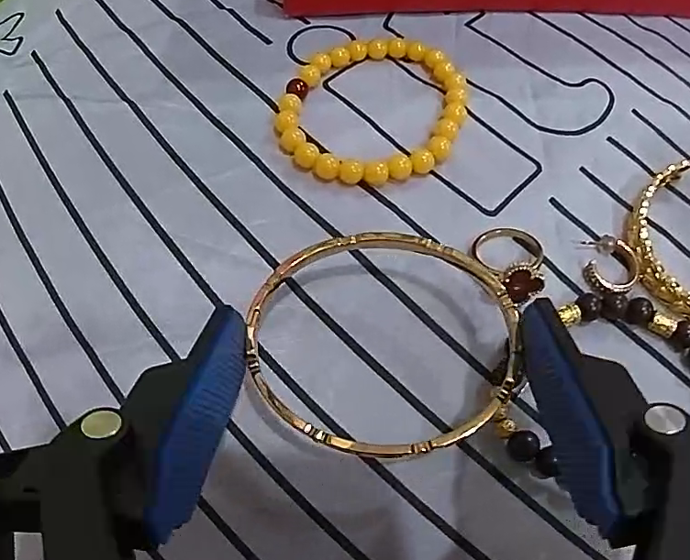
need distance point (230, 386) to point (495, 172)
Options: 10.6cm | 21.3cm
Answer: 10.6cm
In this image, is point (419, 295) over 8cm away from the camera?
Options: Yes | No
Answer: Yes
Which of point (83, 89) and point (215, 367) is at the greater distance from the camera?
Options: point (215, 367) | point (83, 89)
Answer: point (83, 89)
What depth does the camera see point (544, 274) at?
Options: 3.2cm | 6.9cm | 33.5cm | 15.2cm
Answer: 15.2cm
